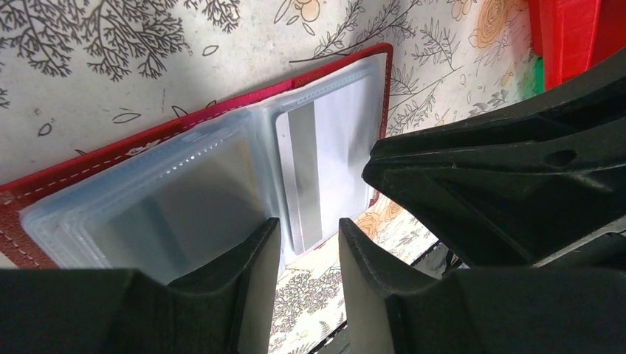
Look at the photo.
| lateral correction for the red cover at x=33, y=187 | left |
